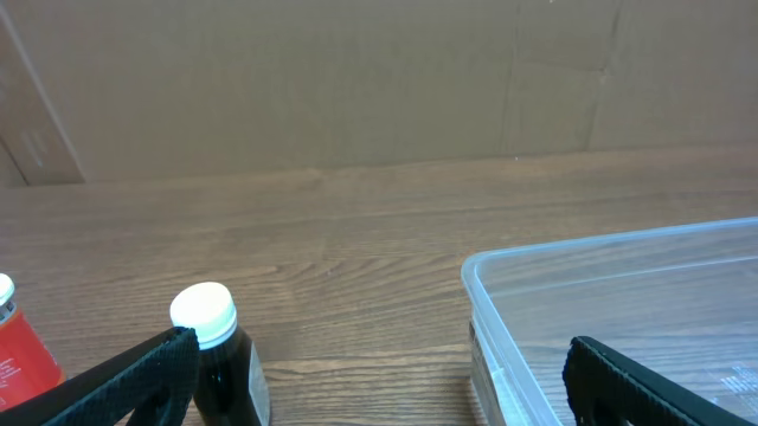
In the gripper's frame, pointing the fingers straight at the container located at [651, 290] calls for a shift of 0.197 metres right and 0.099 metres down.
